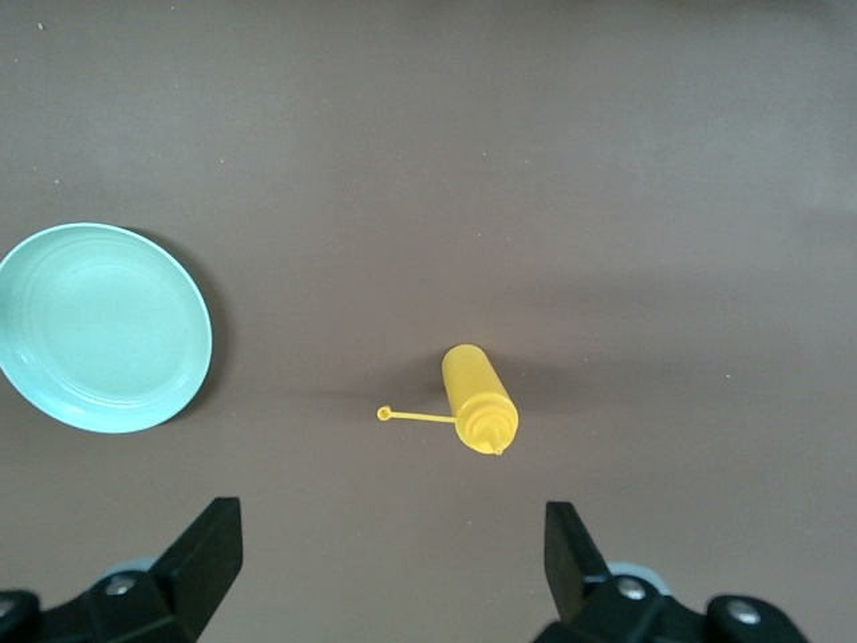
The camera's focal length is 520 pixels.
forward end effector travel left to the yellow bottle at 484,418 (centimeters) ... 21
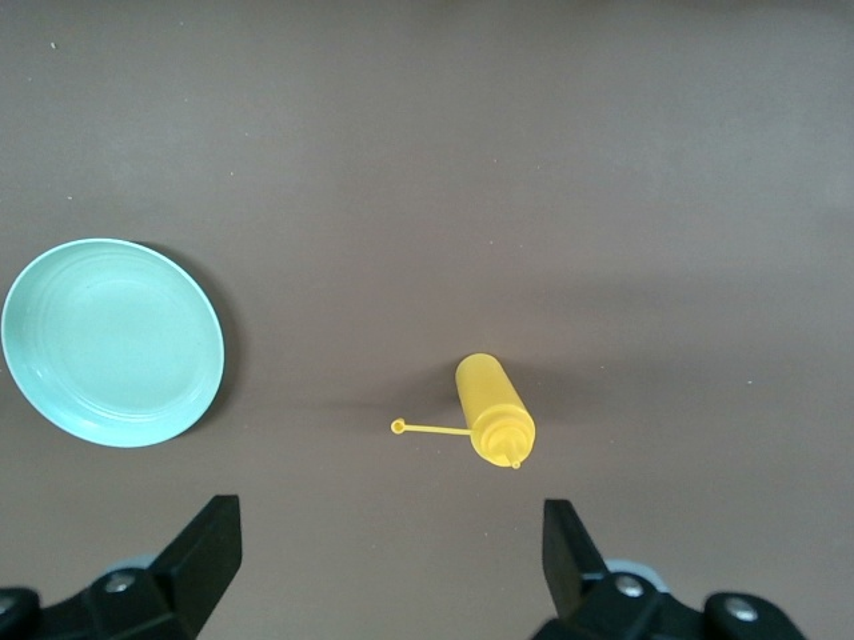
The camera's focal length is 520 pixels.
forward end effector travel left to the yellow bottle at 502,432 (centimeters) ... 20
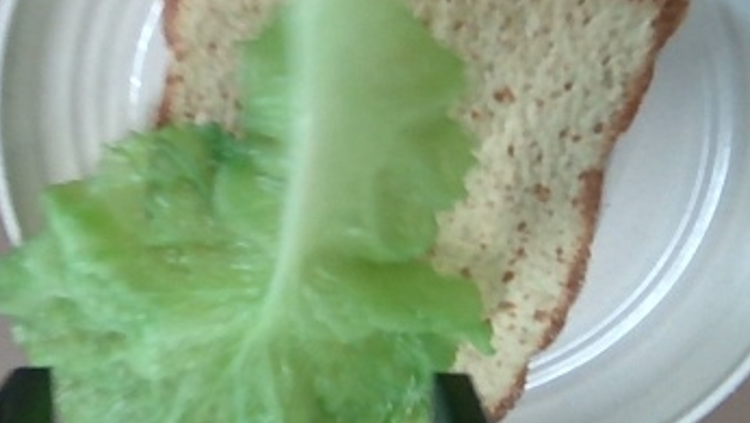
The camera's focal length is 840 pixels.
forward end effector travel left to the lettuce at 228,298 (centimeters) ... 3
